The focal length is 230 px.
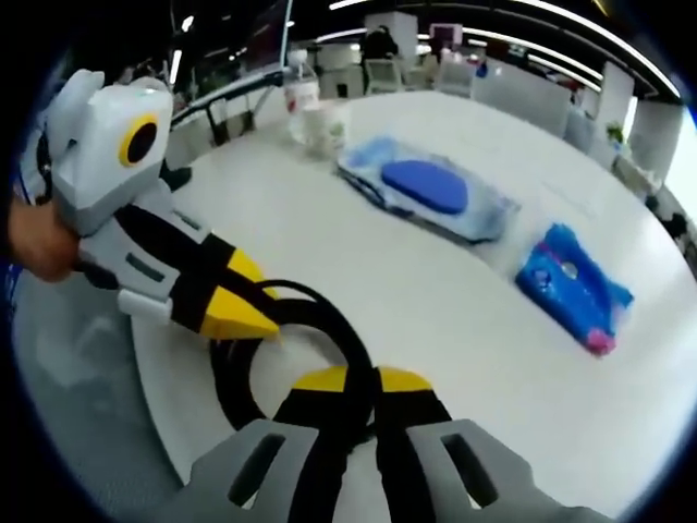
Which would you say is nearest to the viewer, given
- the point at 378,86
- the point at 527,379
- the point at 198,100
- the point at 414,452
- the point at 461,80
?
the point at 414,452

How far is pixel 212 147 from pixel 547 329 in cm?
190.0

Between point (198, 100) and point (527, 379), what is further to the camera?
point (198, 100)

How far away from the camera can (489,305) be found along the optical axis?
0.157 meters

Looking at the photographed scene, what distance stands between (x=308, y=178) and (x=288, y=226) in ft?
0.311

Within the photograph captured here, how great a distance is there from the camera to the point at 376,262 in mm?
189

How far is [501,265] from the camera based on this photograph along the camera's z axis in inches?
7.07

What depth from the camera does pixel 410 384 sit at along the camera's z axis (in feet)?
0.273

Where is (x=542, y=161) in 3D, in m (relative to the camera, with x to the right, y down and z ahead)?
(0.392, -0.220, 0.336)

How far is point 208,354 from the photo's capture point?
141 mm

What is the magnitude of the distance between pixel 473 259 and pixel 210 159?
52.5cm

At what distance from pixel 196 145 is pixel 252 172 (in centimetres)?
151.4

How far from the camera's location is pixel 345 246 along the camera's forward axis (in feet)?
0.661

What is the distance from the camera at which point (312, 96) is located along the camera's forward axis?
0.302 m

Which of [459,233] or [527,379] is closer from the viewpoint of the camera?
[527,379]

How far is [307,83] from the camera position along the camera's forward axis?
0.284 m

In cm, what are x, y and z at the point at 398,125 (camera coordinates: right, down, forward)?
(8.2, -28.8, 41.1)

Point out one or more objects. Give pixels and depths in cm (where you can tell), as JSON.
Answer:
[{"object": "white counter", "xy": [457, 316], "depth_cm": 15.4}, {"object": "black coiled rubber cable", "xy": [318, 324]}]
